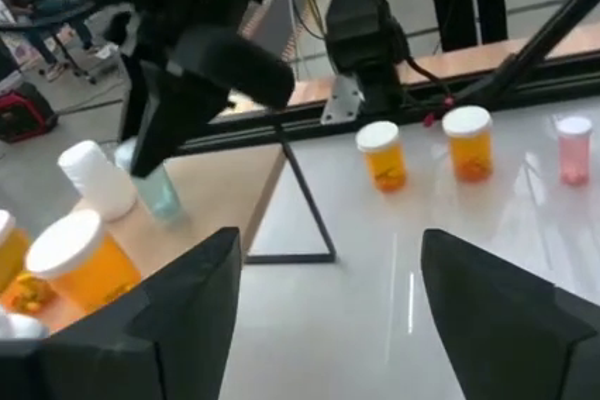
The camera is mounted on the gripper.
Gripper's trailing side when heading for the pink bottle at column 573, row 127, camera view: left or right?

Left

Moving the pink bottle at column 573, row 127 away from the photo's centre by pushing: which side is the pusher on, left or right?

Left

